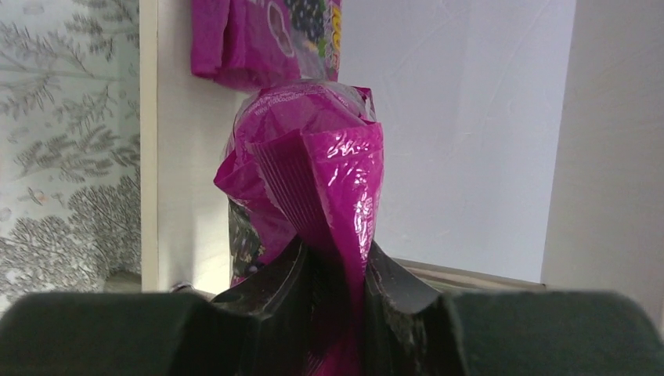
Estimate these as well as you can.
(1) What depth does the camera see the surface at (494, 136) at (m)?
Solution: Roughly 0.434 meters.
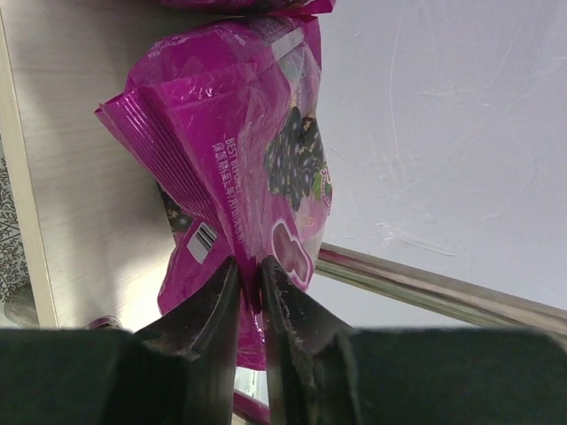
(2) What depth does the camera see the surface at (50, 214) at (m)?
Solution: Roughly 0.151 meters.
